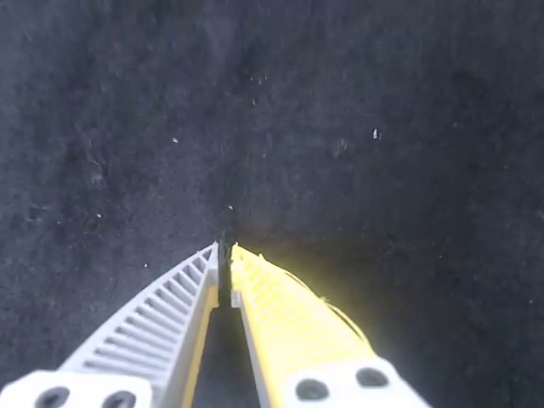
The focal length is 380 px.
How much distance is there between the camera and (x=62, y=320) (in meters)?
0.137

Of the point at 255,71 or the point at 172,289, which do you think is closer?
the point at 172,289

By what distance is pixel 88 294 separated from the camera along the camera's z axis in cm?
13.9

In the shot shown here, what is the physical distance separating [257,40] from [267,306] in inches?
4.27

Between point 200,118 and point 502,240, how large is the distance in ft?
0.409

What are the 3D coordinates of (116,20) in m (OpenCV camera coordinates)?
(-0.064, -0.076, 0.160)

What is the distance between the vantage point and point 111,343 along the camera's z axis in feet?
0.284

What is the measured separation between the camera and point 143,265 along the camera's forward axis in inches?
5.55

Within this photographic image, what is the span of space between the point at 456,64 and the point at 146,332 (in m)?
0.145

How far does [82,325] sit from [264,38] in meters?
0.129

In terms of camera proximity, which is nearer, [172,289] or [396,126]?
[172,289]

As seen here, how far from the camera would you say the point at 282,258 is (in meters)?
0.143

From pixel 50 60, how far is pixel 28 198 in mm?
57

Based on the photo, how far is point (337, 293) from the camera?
14.1cm

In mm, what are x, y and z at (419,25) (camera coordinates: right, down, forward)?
(58, -70, 152)

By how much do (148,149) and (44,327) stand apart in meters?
0.074

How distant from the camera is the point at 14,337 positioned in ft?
0.444

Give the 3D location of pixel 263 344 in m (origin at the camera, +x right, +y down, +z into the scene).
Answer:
(-0.002, 0.033, 0.089)

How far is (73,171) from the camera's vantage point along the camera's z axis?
5.77 inches

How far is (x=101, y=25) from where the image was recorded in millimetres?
159
